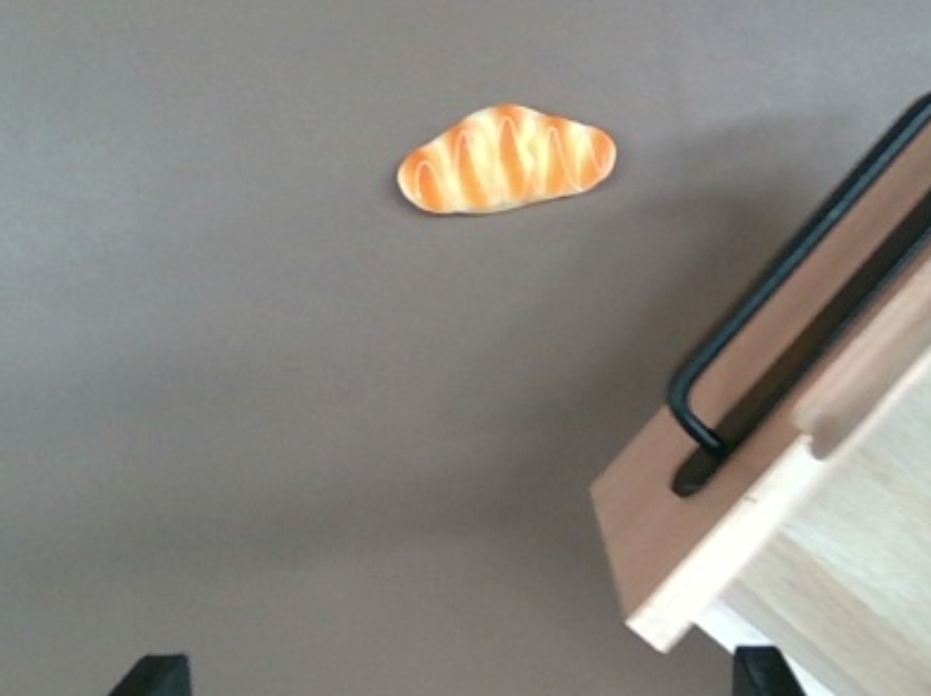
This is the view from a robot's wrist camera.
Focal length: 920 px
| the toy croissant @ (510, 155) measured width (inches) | 2.5 |
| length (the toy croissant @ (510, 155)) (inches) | 5.3 |
